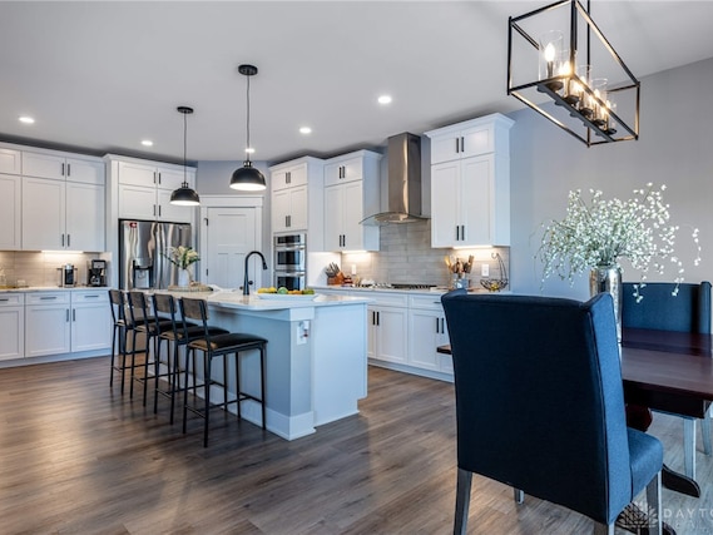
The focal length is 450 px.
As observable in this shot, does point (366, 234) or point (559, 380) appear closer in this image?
point (559, 380)

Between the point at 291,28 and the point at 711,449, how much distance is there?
3744mm

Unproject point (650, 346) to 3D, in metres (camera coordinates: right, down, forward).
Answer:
(1.32, 0.35, 2.01)

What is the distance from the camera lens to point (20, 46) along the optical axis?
3.21 metres

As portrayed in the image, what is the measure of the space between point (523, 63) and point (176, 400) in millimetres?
3957

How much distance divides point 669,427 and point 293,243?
4.67 metres

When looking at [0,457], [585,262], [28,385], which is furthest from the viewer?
[28,385]

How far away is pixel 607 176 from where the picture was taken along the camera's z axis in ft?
13.1

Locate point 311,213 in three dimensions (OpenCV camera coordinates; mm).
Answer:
(-617, -738, 6163)

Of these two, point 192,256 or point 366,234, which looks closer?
point 192,256

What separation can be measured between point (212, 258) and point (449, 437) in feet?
15.5

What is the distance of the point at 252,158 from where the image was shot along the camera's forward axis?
21.6 ft

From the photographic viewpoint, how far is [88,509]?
214 cm

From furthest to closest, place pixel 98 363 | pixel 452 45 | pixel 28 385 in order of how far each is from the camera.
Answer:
pixel 98 363
pixel 28 385
pixel 452 45

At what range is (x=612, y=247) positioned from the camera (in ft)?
6.39

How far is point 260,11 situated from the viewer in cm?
283

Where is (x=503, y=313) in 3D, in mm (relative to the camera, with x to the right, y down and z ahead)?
(452, 143, 1385)

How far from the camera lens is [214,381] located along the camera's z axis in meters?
3.66

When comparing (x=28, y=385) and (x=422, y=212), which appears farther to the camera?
(x=422, y=212)

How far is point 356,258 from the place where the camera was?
6.32 m

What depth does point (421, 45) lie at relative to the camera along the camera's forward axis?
128 inches

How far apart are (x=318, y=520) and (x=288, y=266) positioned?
4549 mm

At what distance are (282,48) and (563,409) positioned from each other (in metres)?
3.03
